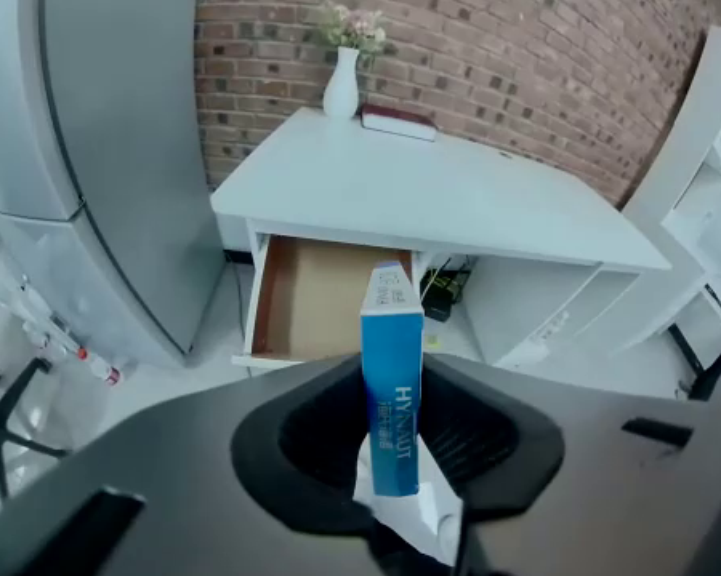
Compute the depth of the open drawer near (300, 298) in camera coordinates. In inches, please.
22.1 inches
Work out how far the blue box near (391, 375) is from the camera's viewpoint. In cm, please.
9.9 centimeters
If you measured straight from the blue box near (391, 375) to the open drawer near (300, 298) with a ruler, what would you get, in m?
0.485 meters
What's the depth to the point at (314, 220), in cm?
34.4 centimeters
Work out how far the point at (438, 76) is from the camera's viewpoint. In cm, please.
61.1 centimeters
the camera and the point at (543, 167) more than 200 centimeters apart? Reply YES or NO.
NO
